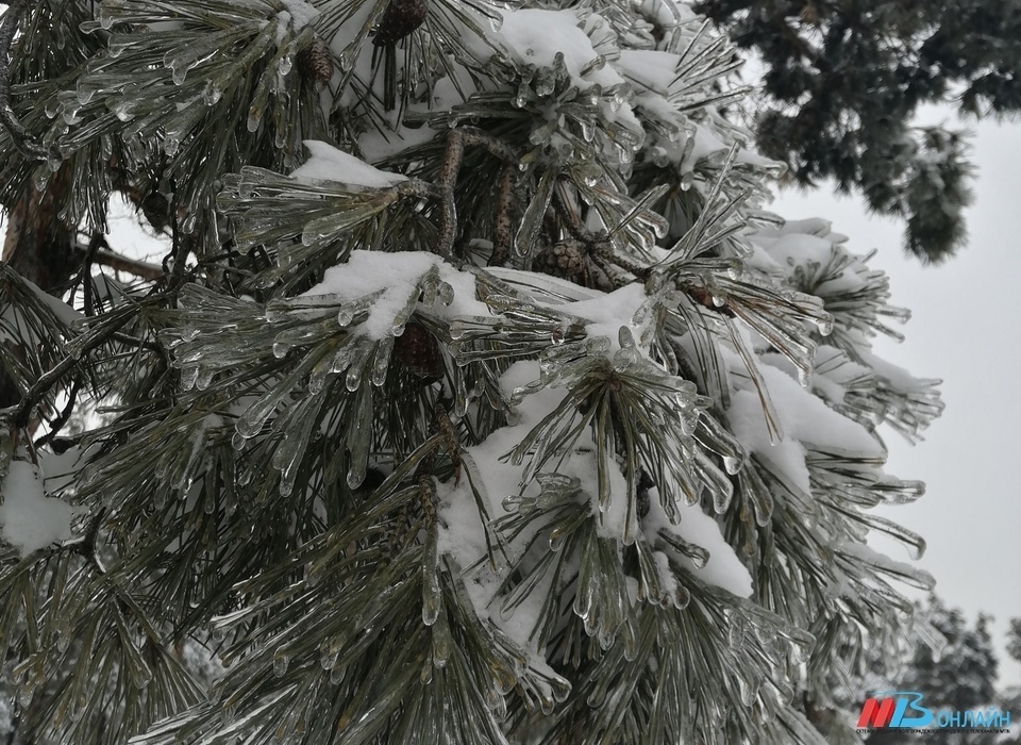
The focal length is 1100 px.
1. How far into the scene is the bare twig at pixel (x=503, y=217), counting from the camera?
~72.6 centimetres
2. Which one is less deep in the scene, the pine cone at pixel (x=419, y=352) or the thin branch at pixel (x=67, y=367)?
the pine cone
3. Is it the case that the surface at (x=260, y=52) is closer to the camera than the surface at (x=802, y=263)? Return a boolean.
true
